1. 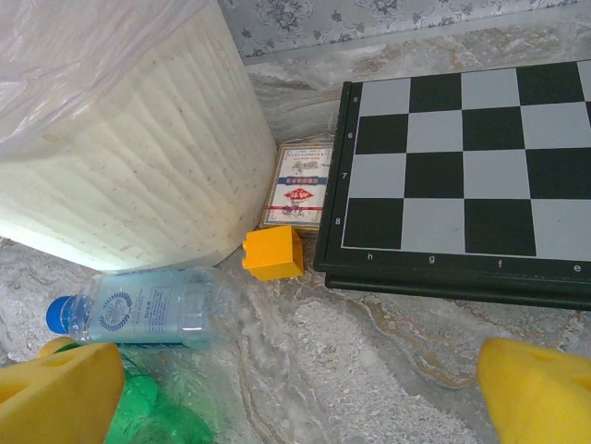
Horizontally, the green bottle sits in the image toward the left.
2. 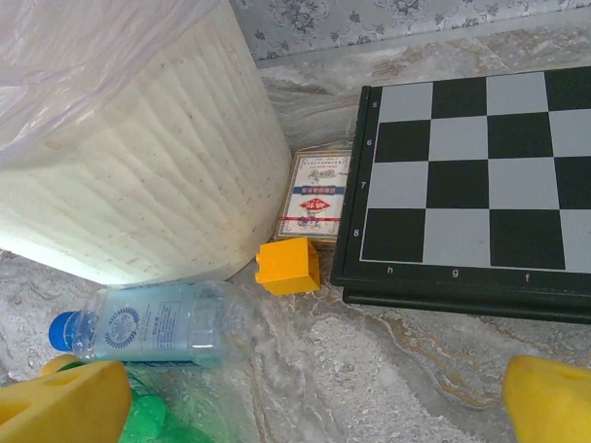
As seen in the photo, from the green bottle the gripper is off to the right.
